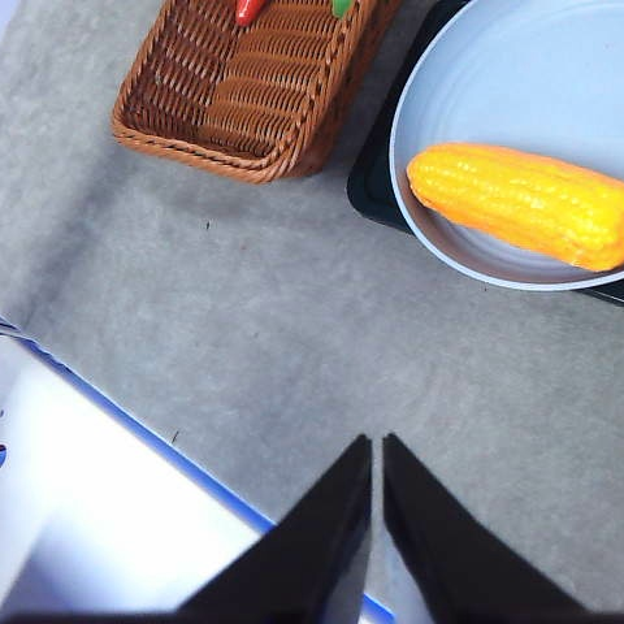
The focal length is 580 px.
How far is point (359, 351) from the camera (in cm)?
35.7
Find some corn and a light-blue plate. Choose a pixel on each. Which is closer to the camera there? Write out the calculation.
Corn: at (529, 203), depth: about 28.0 cm
Light-blue plate: at (597, 79), depth: about 32.7 cm
Compare the depths: 28.0 < 32.7
Closer to the camera: corn
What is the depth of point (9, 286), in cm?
55.8
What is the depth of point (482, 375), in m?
0.317
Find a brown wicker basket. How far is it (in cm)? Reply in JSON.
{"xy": [254, 92], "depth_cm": 46.0}
